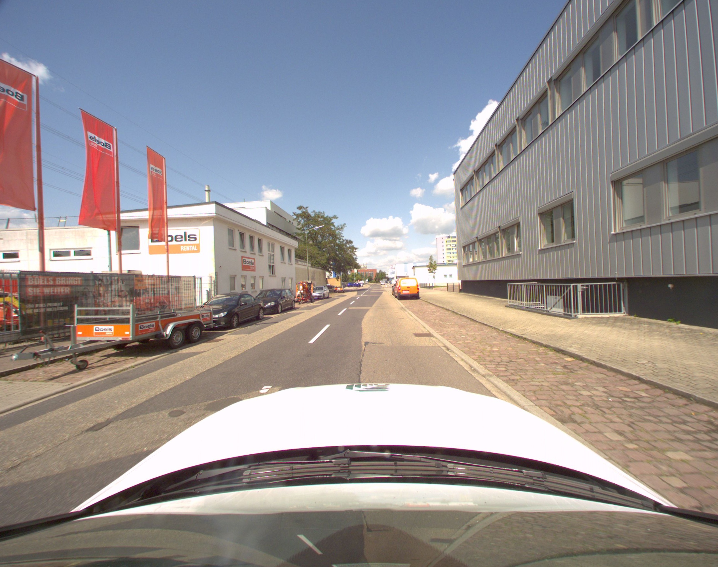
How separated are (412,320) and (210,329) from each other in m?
7.48

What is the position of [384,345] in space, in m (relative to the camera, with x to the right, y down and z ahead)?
(0.51, 1.57, 6.72)

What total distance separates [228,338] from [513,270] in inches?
543

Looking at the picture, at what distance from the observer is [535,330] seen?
7405 mm

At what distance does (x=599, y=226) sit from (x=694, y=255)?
111 inches

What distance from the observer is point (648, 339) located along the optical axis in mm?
5666

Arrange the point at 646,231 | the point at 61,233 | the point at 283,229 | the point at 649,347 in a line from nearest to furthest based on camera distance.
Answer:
the point at 649,347 < the point at 646,231 < the point at 61,233 < the point at 283,229

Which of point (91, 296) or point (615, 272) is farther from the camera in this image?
point (91, 296)

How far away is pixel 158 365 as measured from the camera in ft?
20.4

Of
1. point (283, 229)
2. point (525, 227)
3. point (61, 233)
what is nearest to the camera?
point (525, 227)

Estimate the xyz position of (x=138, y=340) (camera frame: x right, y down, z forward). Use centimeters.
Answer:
(-527, 136, 629)

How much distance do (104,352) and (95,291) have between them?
16.1 feet

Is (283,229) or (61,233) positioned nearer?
(61,233)

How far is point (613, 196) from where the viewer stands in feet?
26.5

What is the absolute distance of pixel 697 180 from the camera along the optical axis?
597 centimetres

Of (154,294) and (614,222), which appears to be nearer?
(614,222)

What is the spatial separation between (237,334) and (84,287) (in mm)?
4958

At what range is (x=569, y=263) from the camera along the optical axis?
9.97 metres

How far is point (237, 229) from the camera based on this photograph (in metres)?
18.4

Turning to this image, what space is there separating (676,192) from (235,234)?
20.9 metres

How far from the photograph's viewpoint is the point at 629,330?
6.49 meters

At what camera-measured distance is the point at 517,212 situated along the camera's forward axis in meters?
13.8

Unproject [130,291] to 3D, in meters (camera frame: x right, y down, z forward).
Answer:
(-9.09, 0.37, 10.44)
